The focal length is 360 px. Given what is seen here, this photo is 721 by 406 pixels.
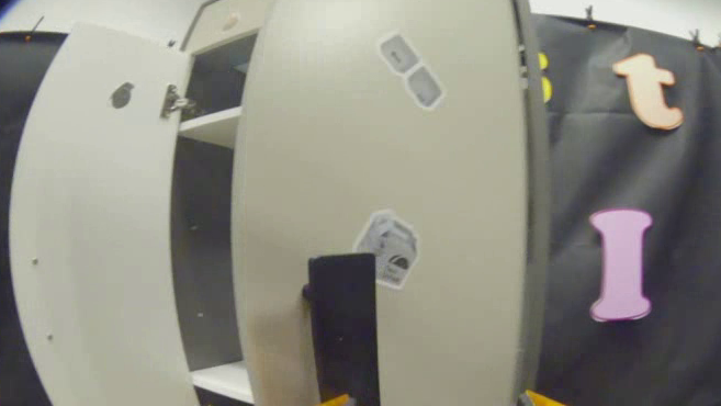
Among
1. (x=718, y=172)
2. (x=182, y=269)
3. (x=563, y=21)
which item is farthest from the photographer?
(x=563, y=21)

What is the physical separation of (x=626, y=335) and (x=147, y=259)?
103.2 cm

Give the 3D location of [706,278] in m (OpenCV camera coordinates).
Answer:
(0.885, 0.170, 0.556)

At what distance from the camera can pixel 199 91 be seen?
529 millimetres

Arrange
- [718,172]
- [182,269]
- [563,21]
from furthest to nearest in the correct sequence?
[563,21] > [718,172] > [182,269]

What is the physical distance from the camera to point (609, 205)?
2.333 ft

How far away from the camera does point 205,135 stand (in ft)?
1.75

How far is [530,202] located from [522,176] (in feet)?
0.10

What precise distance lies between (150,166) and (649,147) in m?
1.08

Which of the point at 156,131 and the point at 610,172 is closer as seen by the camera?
the point at 156,131

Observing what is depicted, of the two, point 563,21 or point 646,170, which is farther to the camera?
point 563,21

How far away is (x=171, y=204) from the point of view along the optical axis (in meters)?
0.49

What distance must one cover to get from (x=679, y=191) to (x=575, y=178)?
30.7 centimetres

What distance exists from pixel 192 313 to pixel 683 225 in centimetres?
111.5

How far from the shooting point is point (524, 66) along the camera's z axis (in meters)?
0.32

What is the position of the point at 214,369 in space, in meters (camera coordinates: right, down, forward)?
(-0.274, 0.310, 0.516)

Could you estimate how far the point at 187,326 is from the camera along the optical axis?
0.49 metres

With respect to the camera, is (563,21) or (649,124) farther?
(563,21)

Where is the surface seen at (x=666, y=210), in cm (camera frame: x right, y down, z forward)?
(76.1, -2.3, 64.0)

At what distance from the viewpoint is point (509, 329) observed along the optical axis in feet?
0.93

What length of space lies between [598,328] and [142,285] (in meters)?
0.96

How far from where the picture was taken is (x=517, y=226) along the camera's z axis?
0.29m

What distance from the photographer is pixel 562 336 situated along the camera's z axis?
2.298 feet
